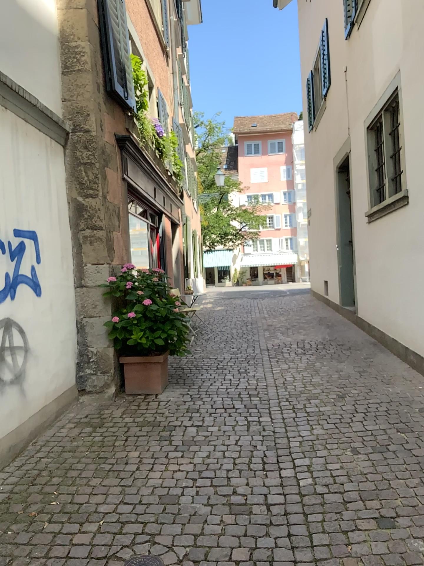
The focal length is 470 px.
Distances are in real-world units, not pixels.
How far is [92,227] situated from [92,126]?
1.07 metres

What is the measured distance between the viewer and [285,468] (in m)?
3.08

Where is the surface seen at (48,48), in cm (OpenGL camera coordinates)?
(-152, 215, -438)

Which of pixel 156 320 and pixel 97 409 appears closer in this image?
pixel 97 409

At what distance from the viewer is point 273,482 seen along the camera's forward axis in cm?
292

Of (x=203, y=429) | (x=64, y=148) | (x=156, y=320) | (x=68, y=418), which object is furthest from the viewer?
(x=156, y=320)

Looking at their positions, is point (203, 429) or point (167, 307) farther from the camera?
point (167, 307)

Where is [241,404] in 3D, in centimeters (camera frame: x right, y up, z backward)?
(26, -113, -435)

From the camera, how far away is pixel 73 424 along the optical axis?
3.97 metres

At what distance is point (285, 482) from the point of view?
291 cm

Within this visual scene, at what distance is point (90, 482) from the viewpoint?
2.99 m

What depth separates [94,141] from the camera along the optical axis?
4.95m

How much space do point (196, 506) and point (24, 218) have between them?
8.06 ft

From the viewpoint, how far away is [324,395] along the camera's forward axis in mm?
4449

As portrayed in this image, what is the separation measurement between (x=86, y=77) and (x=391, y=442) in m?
4.31

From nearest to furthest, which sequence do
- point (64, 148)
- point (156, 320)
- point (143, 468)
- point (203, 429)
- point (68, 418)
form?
point (143, 468), point (203, 429), point (68, 418), point (64, 148), point (156, 320)

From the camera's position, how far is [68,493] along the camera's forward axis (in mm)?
2861

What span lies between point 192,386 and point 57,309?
1.60 m

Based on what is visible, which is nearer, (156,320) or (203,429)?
(203,429)

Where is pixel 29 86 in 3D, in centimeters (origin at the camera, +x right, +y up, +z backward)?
(-152, 161, -391)

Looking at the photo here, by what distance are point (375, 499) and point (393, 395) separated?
1852mm

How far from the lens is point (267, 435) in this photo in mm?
3635

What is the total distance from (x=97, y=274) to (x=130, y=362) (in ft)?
3.10
